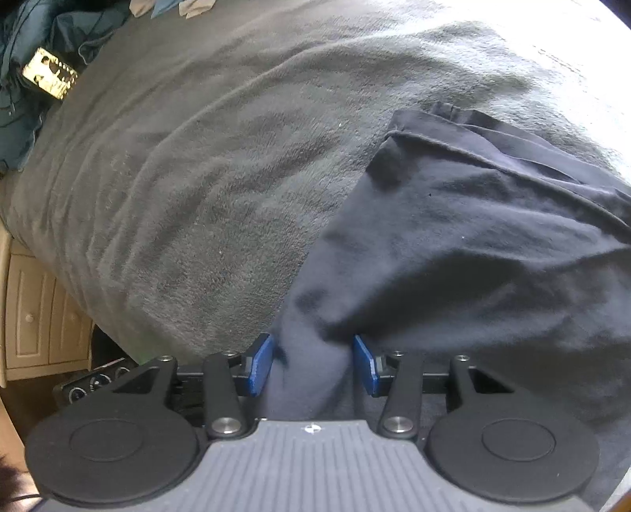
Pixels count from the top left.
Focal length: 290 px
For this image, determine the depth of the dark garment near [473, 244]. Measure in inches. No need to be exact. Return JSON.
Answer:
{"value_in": 4}
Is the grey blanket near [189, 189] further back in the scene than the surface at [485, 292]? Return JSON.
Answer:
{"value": true}
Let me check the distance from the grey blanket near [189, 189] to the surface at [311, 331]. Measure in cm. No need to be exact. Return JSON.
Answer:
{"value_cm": 15}
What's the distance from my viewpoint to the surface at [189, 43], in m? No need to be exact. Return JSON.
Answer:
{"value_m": 0.25}
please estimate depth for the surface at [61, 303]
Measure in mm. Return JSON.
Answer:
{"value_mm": 690}
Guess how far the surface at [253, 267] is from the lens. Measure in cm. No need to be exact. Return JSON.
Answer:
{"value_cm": 19}
